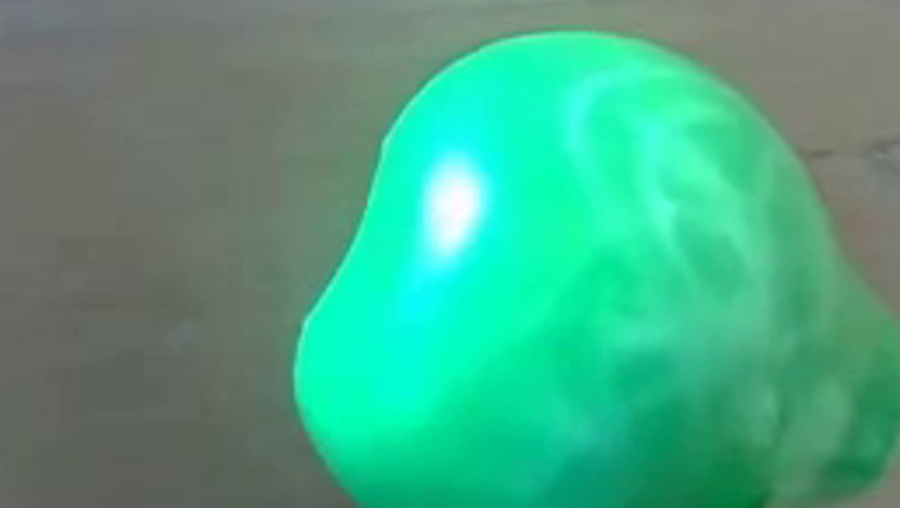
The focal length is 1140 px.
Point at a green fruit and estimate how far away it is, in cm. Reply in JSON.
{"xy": [593, 303], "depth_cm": 7.9}
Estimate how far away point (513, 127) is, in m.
0.08
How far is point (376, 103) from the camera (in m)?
0.09
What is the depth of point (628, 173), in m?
0.08
